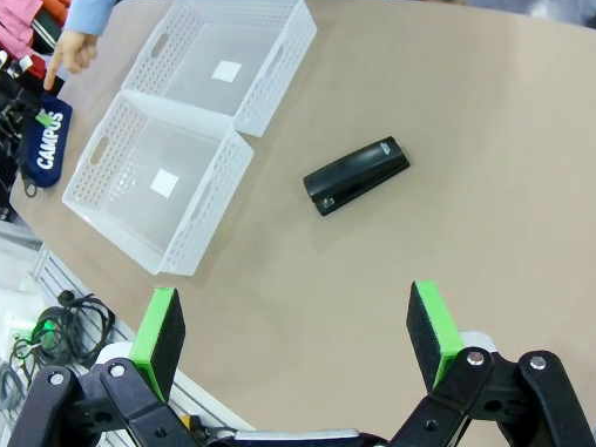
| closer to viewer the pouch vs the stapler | the stapler |
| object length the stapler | 11.2 cm |
